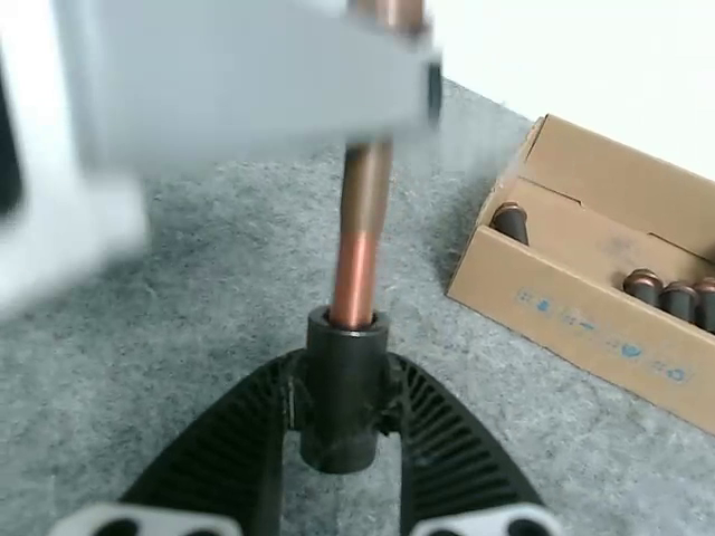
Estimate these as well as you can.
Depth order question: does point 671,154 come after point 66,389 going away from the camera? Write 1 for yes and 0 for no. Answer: 1
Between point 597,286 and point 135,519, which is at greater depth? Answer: point 597,286
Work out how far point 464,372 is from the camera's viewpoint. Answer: approx. 24.4 cm
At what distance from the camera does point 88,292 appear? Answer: approx. 23.4 cm
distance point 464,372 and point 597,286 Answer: approx. 7.3 cm
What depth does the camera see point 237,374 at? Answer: approx. 21.9 cm
